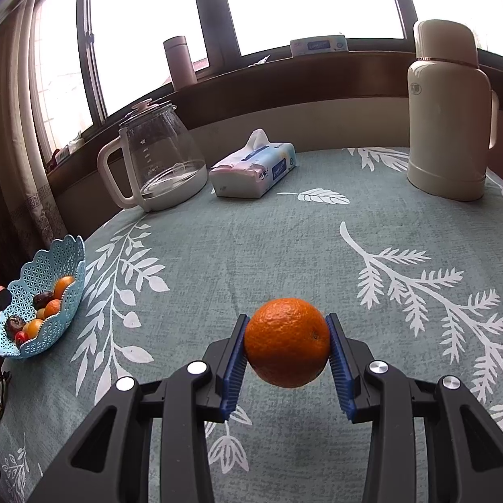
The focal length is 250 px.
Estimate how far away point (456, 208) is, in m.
0.248
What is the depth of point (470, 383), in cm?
10.7
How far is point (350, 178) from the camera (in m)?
0.352
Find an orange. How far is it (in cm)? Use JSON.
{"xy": [287, 342], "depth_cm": 9.0}
